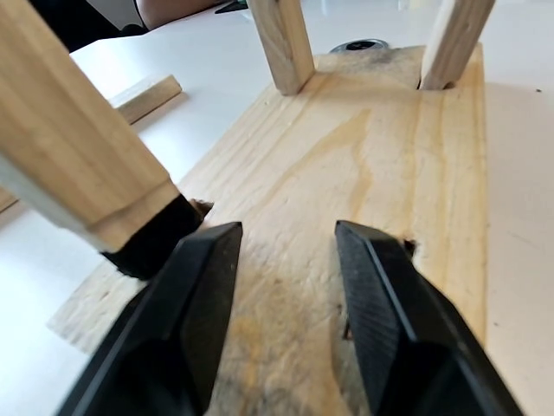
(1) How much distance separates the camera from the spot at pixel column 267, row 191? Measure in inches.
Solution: It's 4.9 inches away.
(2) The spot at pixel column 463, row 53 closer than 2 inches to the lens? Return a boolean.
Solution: false
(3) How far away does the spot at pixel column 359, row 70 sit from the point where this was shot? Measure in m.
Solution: Its depth is about 0.176 metres.
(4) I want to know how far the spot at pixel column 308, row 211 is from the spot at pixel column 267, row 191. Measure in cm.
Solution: My estimate is 2.5 centimetres.
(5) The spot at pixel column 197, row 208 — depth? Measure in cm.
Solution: That's 12.6 centimetres.
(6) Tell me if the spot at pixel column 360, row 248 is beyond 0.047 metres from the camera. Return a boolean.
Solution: true
